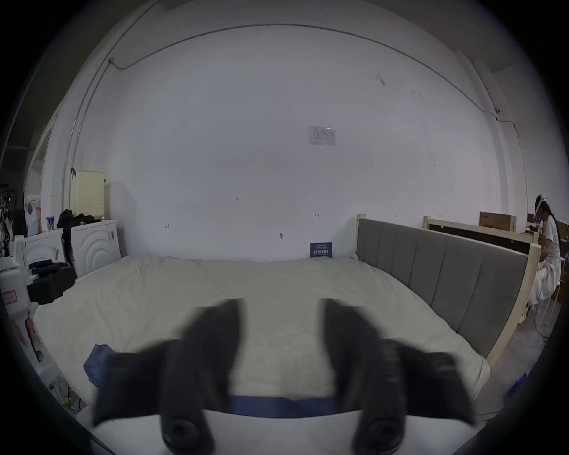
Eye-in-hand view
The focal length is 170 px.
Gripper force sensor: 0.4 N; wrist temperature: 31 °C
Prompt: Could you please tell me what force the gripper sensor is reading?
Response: The gripper force sensor is reading 0.4 N.

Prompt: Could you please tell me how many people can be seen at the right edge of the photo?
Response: One person.

Prompt: What's the distance to the plain white wall at pixel <246, 153> from the camera position? (Unit: inches)
Response: 46.9

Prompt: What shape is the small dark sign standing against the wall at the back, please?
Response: It is rectangular.

Prompt: how far between the plain white wall at pixel <246, 153> and the spot at pixel <322, 136>
(Unit: inches)
Response: 24.4

Prompt: For pixel <153, 128> and pixel <161, 318>, whose distance to the camera is larger?
Response: pixel <153, 128>

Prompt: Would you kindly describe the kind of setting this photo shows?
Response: It shows an indoor room with a large bed set up in front of a plain wall.

